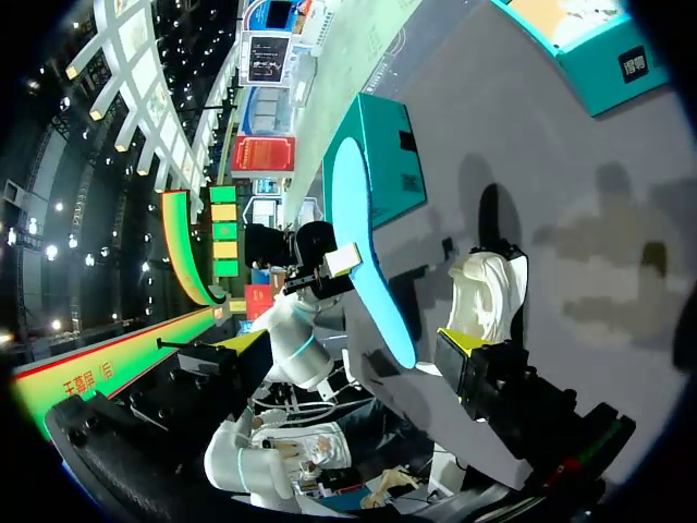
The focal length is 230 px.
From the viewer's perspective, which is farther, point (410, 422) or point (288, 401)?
point (288, 401)

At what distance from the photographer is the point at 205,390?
0.055 metres

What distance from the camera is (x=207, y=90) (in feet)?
19.084

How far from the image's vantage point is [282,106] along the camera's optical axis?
6.395 m

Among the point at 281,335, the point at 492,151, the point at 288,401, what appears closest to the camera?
the point at 492,151

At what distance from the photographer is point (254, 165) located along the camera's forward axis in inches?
263.64

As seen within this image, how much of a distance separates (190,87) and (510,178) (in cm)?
939.8

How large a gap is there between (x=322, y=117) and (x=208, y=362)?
504.3 centimetres

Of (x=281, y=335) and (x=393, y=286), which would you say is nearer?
(x=281, y=335)

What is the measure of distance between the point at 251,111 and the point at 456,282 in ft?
27.038

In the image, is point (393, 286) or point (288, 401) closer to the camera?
point (393, 286)

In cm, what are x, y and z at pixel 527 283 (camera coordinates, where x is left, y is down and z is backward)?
(-25.9, 4.9, -27.0)

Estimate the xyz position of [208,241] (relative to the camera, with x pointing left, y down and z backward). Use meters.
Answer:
(4.936, -0.323, -6.763)

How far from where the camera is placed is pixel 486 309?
311mm

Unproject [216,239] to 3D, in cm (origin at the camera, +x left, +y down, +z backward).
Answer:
(471.5, -40.1, -693.6)

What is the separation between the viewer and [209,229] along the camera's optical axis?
6796mm

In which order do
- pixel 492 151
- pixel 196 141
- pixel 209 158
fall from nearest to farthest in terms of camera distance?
pixel 492 151
pixel 196 141
pixel 209 158

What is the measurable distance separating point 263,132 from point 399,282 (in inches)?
306.24

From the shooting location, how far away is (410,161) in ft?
1.634

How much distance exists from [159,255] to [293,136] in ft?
19.545

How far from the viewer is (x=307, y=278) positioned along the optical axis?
296mm

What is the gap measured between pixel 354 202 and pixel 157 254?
805.3 cm

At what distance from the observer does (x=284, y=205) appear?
7.708 meters
